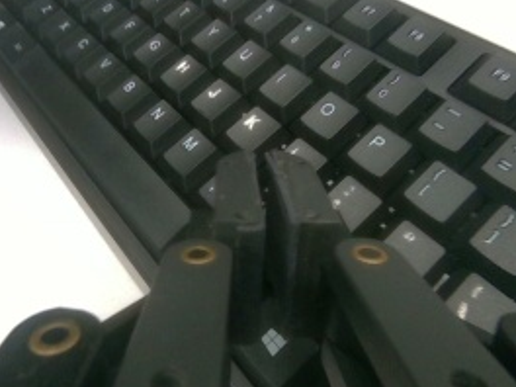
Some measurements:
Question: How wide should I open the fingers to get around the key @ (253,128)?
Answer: 13 millimeters

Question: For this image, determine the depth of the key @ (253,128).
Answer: 135 millimeters

